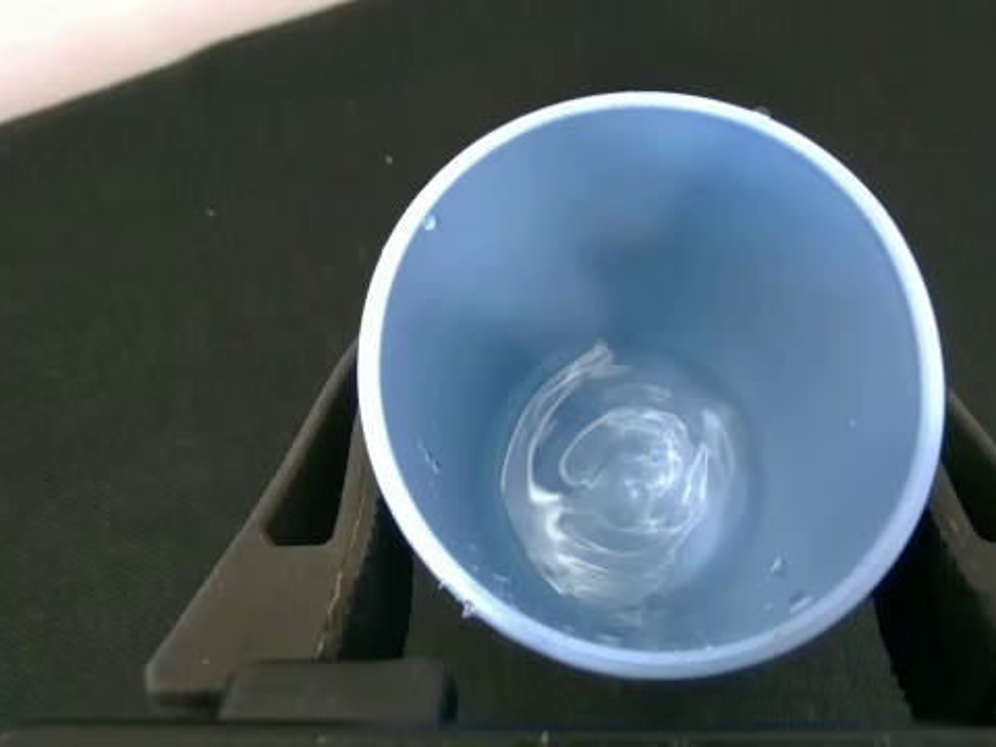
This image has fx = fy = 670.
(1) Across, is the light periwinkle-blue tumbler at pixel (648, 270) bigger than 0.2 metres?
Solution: no
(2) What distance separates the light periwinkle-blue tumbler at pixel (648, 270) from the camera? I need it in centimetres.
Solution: about 11.4 centimetres
